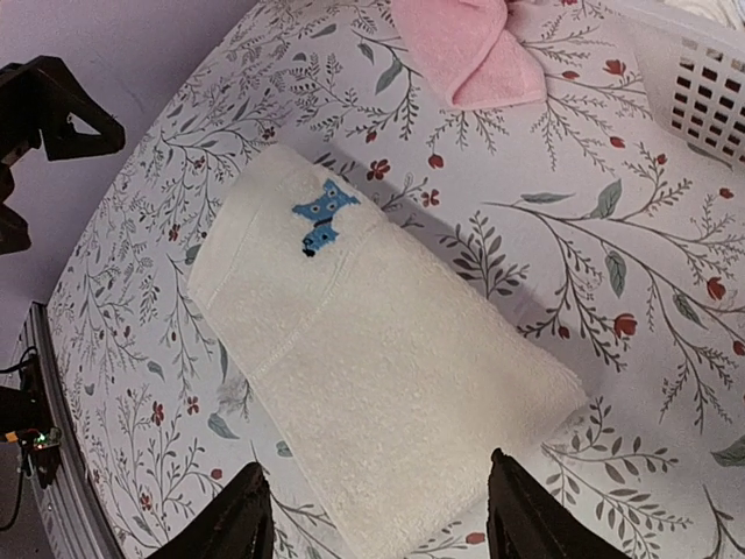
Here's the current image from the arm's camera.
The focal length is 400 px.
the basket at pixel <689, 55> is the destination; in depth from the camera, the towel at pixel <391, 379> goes closer
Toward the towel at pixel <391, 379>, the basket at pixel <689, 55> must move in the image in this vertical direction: down.
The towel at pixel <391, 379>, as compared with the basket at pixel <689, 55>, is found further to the left in the image.
